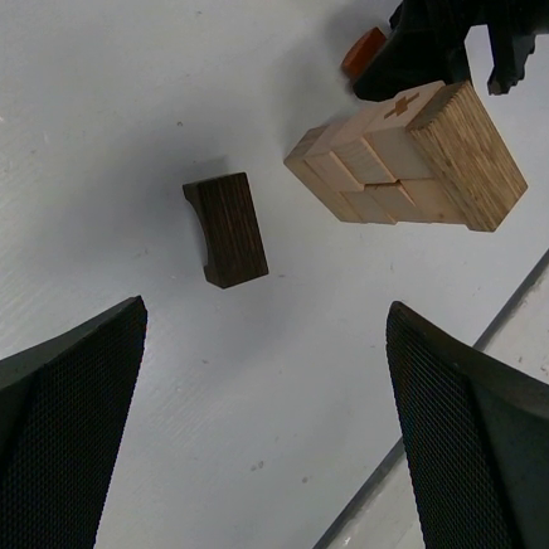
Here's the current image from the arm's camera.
### How far is the fingertip position from the dark block at pixel (222, 202)? [cm] Just the number.
12.9

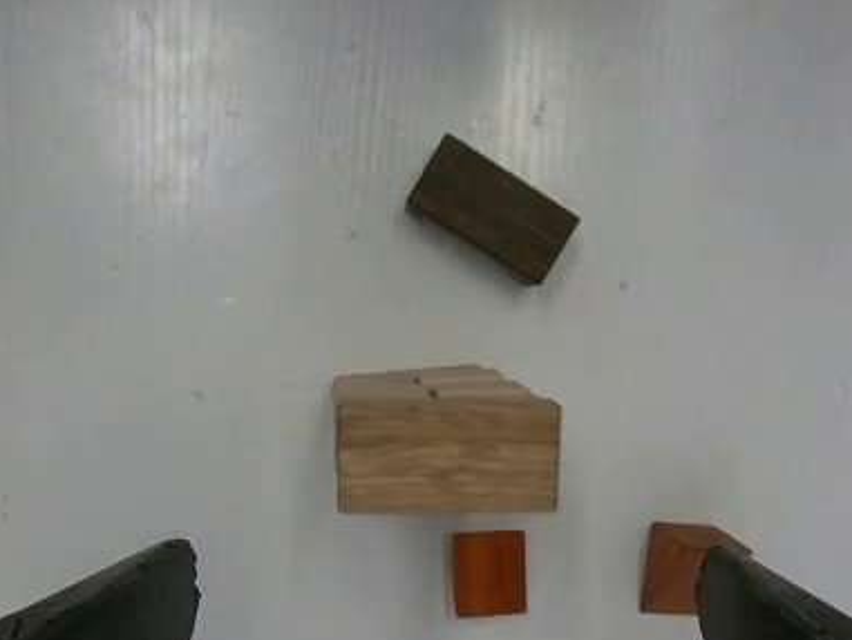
### How far is the fingertip position from the dark block at pixel (466, 191)? [cm] Just the number.
21.1

